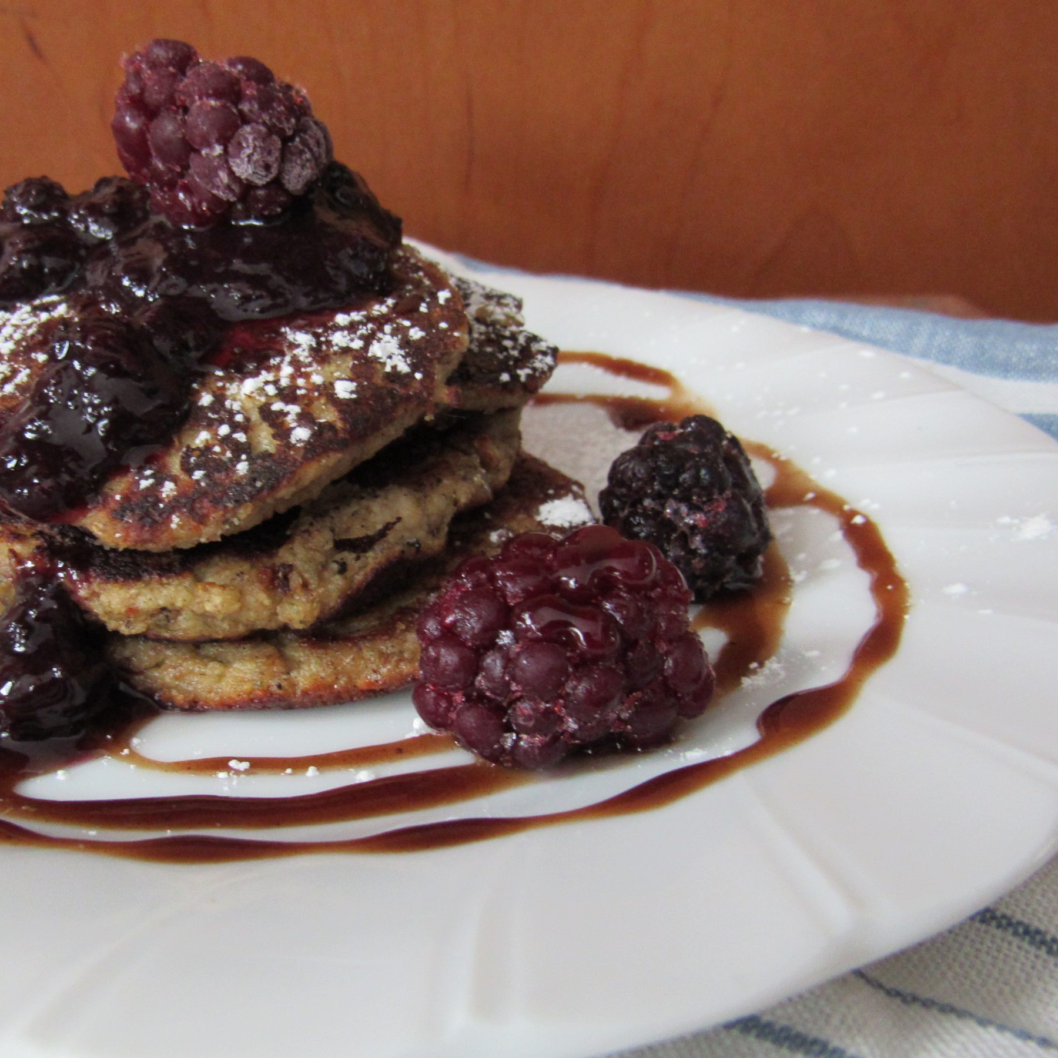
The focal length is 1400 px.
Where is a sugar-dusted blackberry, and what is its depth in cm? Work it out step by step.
Pixel: (561, 650)
Edges: (422, 668), (696, 633)
Apparent span = √((696 - 422)² + (668 - 633)²) = 276 px
Physical span ≈ 2.6 cm
Depth = focal length × physical span / apparent span = 1400 × 2.6 / 276 = 13.2 cm
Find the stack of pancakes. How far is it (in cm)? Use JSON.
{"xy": [268, 491], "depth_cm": 13.9}
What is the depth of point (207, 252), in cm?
15.2
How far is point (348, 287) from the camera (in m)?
0.16
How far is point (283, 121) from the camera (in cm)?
15.3
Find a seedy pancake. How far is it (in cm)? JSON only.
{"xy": [253, 559], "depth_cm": 14.6}
